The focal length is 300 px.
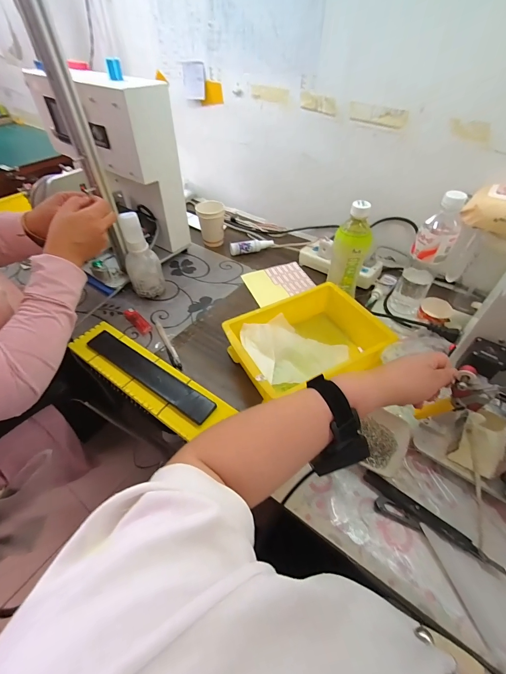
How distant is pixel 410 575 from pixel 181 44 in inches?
43.65

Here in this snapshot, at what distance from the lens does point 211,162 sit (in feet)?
2.93

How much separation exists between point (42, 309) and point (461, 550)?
64.4 cm

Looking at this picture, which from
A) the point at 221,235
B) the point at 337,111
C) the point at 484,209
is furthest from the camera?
the point at 221,235

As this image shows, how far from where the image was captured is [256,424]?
12.01 inches

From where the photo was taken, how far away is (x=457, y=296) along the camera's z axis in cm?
64.6

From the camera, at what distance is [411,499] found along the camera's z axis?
0.39 metres

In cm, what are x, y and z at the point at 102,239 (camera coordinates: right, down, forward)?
(-26.0, -16.8, 51.5)

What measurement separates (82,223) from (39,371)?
247mm

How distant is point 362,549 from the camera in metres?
0.37

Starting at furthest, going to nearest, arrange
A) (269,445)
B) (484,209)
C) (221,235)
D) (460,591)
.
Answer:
(221,235) > (484,209) > (460,591) > (269,445)

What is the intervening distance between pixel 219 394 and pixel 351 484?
242 millimetres

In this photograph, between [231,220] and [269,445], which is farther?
[231,220]

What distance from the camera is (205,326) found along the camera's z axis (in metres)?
0.62

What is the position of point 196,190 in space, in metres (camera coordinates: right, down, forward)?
(-0.186, -0.486, 0.991)

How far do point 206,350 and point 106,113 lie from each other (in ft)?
1.55

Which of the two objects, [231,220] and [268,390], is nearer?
[268,390]

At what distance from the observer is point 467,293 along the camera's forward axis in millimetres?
627

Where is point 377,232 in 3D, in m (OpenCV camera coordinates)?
(0.295, -0.249, 0.710)

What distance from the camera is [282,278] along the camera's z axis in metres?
0.71

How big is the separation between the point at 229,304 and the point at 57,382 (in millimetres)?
424

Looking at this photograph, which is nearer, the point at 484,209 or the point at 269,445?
the point at 269,445

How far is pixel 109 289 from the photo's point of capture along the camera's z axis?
682mm
